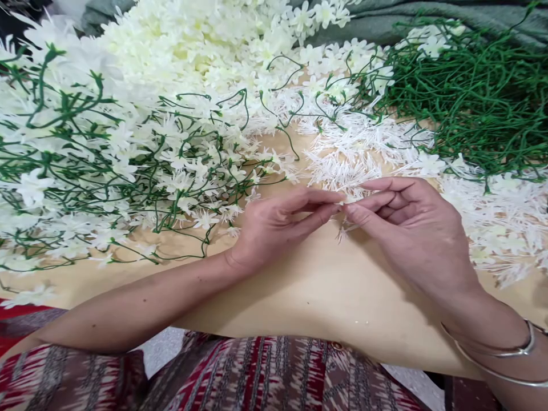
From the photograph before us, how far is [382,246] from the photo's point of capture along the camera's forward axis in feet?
0.533

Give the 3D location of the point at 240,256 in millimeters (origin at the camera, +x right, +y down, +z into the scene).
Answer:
(-34, 68, 181)

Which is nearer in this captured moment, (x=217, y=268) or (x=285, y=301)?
(x=217, y=268)

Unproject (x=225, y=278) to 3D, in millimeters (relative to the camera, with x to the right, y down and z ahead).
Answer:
(-50, 99, 182)

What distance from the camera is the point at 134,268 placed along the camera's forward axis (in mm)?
240

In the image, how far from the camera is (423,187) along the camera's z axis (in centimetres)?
16.8

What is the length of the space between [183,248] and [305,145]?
259mm

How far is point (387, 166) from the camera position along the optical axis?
25.8 centimetres

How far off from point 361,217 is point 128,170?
0.708 ft

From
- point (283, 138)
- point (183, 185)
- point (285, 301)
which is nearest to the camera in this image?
point (183, 185)

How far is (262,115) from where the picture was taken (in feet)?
0.886

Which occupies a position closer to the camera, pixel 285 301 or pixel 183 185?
pixel 183 185

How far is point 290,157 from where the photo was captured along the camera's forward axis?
244 millimetres

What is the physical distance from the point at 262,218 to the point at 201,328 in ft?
0.694

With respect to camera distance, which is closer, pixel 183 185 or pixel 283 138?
pixel 183 185

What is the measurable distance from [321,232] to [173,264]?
0.683 feet

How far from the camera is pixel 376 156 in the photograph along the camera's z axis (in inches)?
10.28

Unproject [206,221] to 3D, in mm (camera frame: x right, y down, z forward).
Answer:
(-83, 26, 218)

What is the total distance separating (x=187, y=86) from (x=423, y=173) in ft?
1.194

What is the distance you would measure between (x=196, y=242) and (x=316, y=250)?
0.532 feet

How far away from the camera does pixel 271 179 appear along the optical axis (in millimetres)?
259

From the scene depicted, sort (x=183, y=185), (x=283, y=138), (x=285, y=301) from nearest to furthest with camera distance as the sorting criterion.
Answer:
(x=183, y=185)
(x=285, y=301)
(x=283, y=138)

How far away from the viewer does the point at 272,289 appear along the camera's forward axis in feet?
0.745
